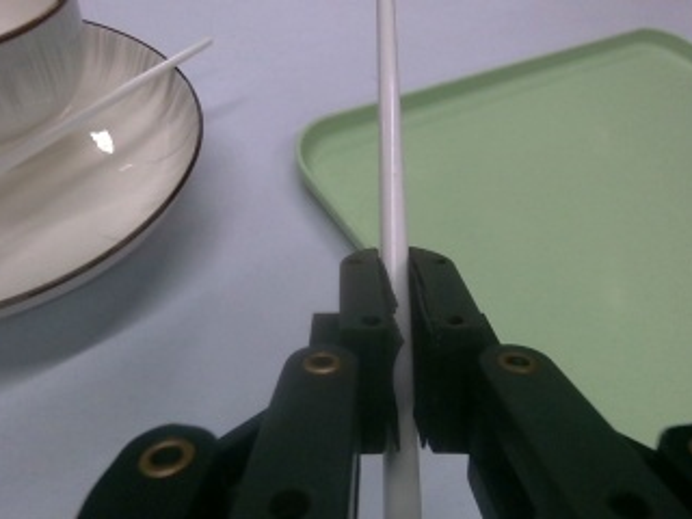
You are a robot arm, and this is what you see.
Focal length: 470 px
Q: Find the depth of the gold-rimmed white plate near column 104, row 217. Answer in centimeters.
A: 19
Q: Give the depth of the tray near column 593, row 195 relative to the camera. Answer in centimeters.
A: 27
Q: How much is the distance from the tray near column 593, row 195 to the gold-rimmed white plate near column 104, row 217 in centimeters?
A: 25
